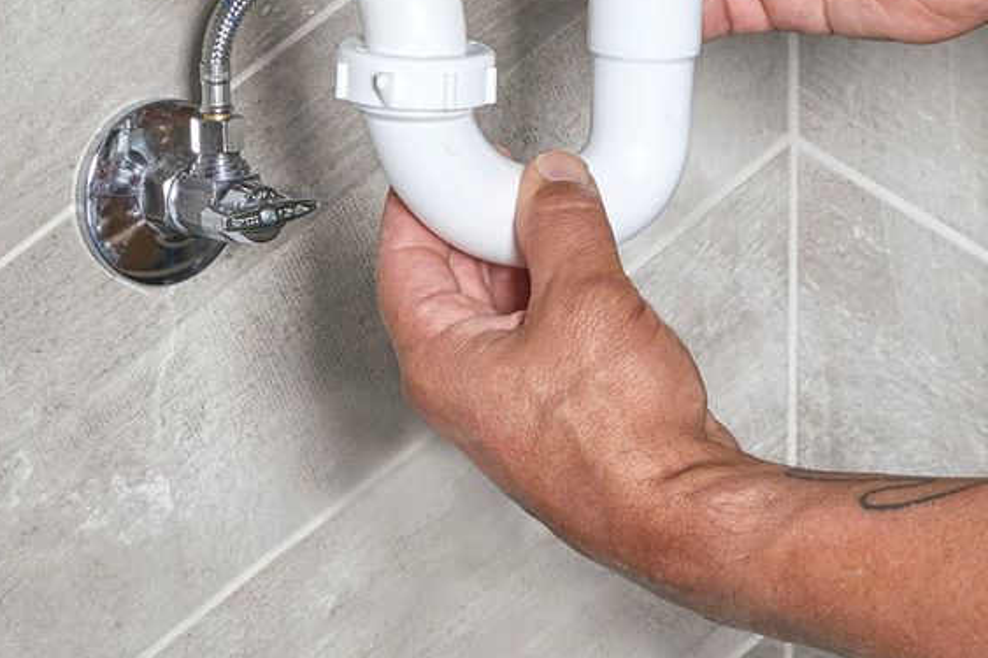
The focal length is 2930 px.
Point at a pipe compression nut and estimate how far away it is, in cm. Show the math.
Location: (416, 79)
Opposite edges: (337, 78), (497, 83)
Apparent span = √((497 − 337)² + (83 − 78)²) = 160 px
Real span ≈ 5.3 cm
Depth = focal length × real span ÷ apparent span = 2930 × 5.3 ÷ 160 = 97.1 cm
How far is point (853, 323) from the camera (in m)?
1.438
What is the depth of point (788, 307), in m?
1.463
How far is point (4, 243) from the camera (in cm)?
115.6
